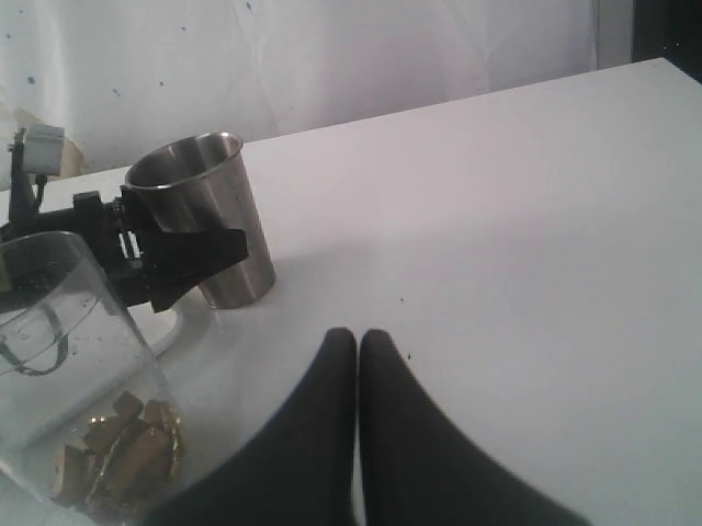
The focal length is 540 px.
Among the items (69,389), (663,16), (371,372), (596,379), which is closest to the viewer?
(371,372)

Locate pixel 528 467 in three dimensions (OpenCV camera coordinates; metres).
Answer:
(0.096, 0.123, 0.293)

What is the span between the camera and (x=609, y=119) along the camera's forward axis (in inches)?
24.49

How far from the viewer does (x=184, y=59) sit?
85.3 cm

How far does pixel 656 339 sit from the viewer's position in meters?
0.344

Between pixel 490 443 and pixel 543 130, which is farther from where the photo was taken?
pixel 543 130

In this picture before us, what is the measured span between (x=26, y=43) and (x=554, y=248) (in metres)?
0.868

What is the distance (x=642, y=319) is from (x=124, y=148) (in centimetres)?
86.1

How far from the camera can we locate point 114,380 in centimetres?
27.6

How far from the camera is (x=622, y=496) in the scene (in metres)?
0.268

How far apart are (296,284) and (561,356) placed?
238 mm

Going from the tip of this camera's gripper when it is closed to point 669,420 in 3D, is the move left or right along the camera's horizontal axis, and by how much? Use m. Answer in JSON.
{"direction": "right", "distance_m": 0.172}

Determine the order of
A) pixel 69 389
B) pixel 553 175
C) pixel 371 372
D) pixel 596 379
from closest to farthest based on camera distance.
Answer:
pixel 371 372, pixel 69 389, pixel 596 379, pixel 553 175

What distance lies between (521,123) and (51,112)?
2.518 ft

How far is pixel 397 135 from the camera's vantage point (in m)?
0.748

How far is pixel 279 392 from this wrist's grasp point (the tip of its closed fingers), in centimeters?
28.1

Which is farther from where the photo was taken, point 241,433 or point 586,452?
point 241,433

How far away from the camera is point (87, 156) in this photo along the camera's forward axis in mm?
969

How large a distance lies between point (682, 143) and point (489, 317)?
307 millimetres

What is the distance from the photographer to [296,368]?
1.318ft

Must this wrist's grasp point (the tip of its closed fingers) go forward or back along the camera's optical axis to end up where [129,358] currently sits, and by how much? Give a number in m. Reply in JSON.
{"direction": "forward", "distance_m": 0.165}

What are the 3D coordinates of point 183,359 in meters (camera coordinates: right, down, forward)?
(-0.135, 0.098, 0.443)

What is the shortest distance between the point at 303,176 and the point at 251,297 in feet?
0.858

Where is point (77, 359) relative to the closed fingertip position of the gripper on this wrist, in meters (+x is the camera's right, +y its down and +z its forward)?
(-0.130, 0.023, 0.136)

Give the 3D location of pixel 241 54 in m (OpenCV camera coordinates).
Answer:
(-0.166, -0.285, 0.835)

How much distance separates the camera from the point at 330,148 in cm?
76.8

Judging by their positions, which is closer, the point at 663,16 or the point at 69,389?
the point at 69,389
